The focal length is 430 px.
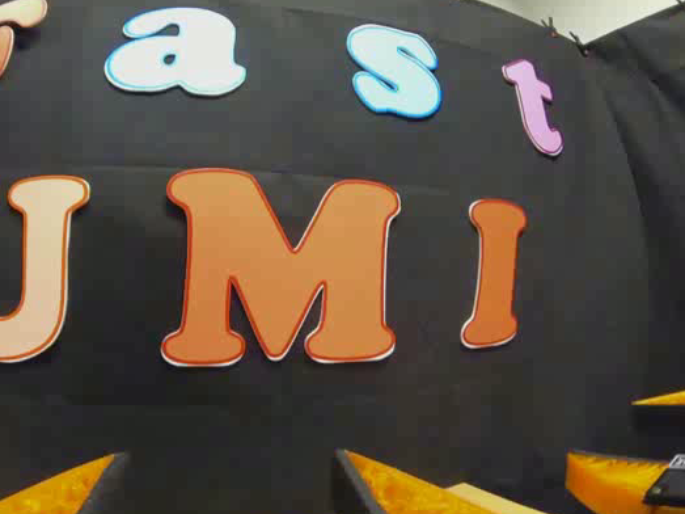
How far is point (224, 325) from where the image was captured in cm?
55.4

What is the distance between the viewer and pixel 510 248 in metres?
0.752

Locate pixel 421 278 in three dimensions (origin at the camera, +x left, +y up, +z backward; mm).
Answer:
(-129, -38, -673)

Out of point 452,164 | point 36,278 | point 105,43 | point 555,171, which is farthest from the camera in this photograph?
point 555,171

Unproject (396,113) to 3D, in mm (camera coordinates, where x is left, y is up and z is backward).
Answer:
(-104, 276, -684)

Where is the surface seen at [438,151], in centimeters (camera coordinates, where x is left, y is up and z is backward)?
(-17.5, 20.6, -70.6)

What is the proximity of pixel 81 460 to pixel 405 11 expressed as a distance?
109.2cm

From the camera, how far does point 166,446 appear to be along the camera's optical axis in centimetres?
51.7

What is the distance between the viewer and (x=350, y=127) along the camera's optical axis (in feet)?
2.130

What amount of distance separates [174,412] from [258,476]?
0.189 m

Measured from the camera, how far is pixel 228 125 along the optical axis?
1.900ft

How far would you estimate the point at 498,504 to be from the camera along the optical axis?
66.1 centimetres

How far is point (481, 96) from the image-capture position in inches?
30.12

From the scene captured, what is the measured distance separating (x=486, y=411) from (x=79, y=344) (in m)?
0.728

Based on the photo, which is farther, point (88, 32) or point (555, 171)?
point (555, 171)

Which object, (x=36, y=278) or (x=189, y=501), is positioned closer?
(x=36, y=278)

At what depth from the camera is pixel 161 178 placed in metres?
0.537

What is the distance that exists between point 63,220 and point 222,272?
24.2 centimetres

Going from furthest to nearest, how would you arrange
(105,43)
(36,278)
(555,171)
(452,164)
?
(555,171)
(452,164)
(105,43)
(36,278)

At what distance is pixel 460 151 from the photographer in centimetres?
72.5

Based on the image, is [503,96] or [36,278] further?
[503,96]

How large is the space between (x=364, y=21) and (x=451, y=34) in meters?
0.206

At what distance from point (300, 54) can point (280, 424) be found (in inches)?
26.62
